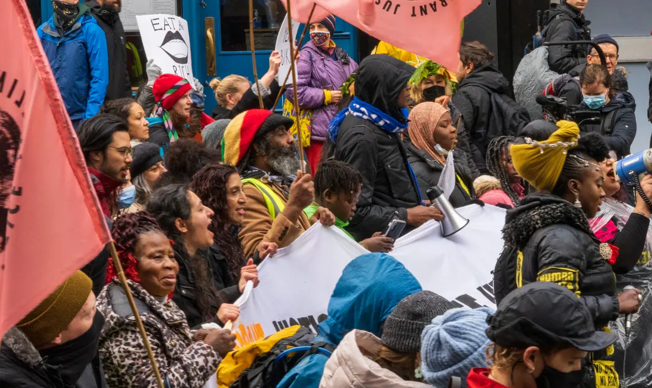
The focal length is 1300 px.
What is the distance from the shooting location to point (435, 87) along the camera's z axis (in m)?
9.18

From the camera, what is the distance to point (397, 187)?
23.6 feet

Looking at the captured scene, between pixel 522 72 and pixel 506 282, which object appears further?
pixel 522 72

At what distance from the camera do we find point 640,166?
5.79 metres

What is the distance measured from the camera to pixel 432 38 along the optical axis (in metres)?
6.80

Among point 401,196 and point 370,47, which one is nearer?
point 401,196

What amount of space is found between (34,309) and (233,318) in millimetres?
1820

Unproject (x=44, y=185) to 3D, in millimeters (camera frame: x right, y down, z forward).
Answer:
(-715, -22, 3365)

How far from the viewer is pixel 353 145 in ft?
23.2

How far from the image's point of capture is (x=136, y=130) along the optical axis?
8170mm

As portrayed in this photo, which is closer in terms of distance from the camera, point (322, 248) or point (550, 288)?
point (550, 288)

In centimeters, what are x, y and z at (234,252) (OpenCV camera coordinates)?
(-45, 29, 648)

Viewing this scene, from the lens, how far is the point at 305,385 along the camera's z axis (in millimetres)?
4335

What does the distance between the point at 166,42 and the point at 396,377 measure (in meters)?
7.77

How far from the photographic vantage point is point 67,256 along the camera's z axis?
130 inches

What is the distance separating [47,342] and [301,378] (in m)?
1.02

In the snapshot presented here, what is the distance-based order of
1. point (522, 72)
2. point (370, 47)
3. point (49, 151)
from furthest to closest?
point (370, 47) → point (522, 72) → point (49, 151)

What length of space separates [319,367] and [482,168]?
550 centimetres

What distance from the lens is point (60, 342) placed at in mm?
3636

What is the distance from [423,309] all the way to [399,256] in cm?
260

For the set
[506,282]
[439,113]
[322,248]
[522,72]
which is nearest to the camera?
[506,282]

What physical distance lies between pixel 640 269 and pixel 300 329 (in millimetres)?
2192

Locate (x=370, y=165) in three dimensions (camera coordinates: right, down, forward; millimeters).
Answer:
(241, -157, 7080)
